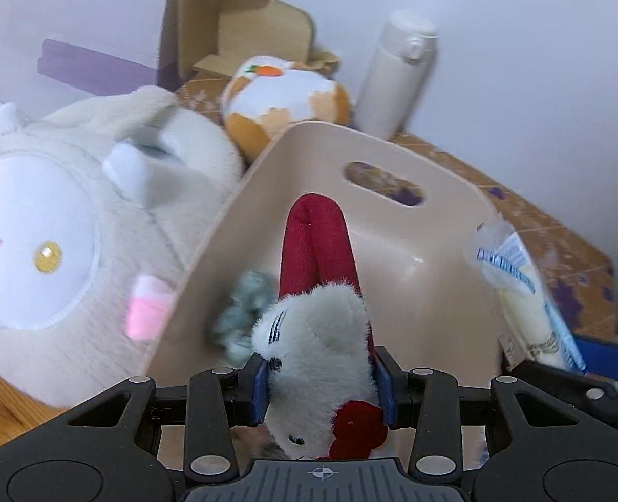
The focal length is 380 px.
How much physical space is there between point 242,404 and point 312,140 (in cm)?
27.4

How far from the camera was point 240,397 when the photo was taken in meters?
0.099

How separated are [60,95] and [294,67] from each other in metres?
0.573

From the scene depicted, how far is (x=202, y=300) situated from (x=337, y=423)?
0.161 m

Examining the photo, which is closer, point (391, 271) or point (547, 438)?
point (547, 438)

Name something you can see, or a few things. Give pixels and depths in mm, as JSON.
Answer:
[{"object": "bin", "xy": [432, 240], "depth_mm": 375}, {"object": "plush", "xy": [319, 357], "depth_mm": 120}]

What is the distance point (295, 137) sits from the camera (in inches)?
12.56

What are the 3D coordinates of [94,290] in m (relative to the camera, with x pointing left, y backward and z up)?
(0.127, -0.200, -0.023)

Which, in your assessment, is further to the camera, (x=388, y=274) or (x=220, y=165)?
(x=388, y=274)

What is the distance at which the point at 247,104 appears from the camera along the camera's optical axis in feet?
1.175

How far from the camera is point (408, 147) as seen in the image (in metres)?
0.513

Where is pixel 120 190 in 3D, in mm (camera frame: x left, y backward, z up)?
(122, -223, 40)

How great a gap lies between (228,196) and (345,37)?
0.317 m

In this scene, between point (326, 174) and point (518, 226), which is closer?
point (326, 174)

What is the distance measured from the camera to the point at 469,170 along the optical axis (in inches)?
20.33

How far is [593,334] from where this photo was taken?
0.403 m

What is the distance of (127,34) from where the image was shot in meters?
0.478

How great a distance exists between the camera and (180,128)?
33.6 centimetres
